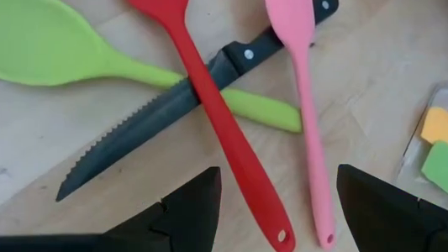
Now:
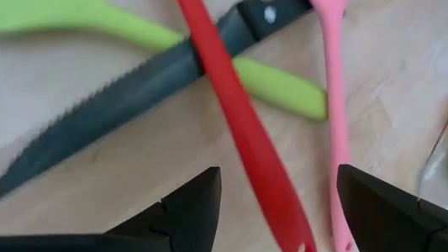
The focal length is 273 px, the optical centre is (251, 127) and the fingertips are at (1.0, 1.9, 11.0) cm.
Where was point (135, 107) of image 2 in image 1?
[149, 131]
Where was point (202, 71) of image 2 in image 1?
[198, 101]
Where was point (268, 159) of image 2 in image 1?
[253, 166]
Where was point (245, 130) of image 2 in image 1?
[231, 143]
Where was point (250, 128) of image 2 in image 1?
[237, 142]
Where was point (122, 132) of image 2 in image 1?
[140, 149]
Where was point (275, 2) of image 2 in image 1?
[252, 43]
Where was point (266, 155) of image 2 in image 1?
[251, 164]
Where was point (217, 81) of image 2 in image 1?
[209, 108]
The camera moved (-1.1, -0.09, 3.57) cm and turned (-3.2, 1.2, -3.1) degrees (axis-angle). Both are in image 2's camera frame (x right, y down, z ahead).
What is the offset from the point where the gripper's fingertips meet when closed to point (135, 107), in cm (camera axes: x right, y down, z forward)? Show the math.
In image 1: (149, 131)
Lens distortion: small
Without the rotation = (149, 131) rotated by (3.2, -1.2, 3.1) degrees = (143, 110)
Parallax in x = 143 - 135 = 8 px, too small to triangulate
Depth ~ 10.3 cm
Right of the camera = (x - centre x) * depth / focal length = (135 - 251) * 10.3 / 273 = -4.4 cm
Down from the camera = (y - centre y) * depth / focal length = (107 - 127) * 10.3 / 273 = -0.8 cm
From the fingertips = (right, down, depth) - fingertips = (-4.4, -0.8, 10.3) - (1.0, 1.9, 11.0) = (-5.4, -2.7, -0.7) cm
Would closing now pinch that exact spot? no
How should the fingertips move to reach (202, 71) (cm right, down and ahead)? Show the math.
In image 1: (198, 101)
Lens distortion: small
Without the rotation = (198, 101) rotated by (3.2, -1.2, 3.1) degrees = (194, 82)
Parallax in y = 82 - 71 = 11 px
Pixels from centre = 82 - 127 = -45 px
Depth = (focal length * move down - pixels from centre * move ahead) / parallax = (273 * (-0.09) - (-45) * 3.57) / 11 = (-24.57 - (-160.65)) / 11 = 136.08 / 11 = 12.4 cm
Right of the camera = (x - centre x) * depth / focal length = (202 - 251) * 12.4 / 273 = -2.2 cm
Down from the camera = (y - centre y) * depth / focal length = (71 - 127) * 12.4 / 273 = -2.5 cm
From the fingertips = (right, down, depth) - fingertips = (-2.2, -2.5, 12.4) - (1.0, 1.9, 11.0) = (-3.2, -4.4, 1.4) cm
Would closing now pinch that exact spot? no
